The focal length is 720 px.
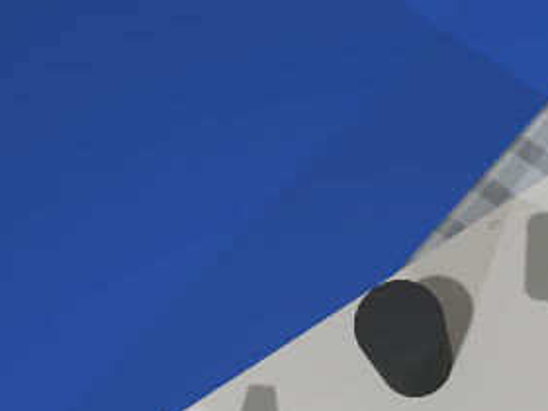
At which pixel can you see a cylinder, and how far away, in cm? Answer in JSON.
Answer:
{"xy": [406, 337], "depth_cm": 17.2}

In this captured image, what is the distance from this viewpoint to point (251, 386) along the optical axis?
0.727 feet

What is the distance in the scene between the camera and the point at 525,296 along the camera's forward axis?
0.685ft

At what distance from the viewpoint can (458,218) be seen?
22.5 centimetres

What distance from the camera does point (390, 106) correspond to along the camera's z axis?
117.2 cm

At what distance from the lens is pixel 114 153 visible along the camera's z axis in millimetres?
1277

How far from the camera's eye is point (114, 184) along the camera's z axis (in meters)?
1.25

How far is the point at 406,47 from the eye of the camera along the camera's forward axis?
1.21 meters
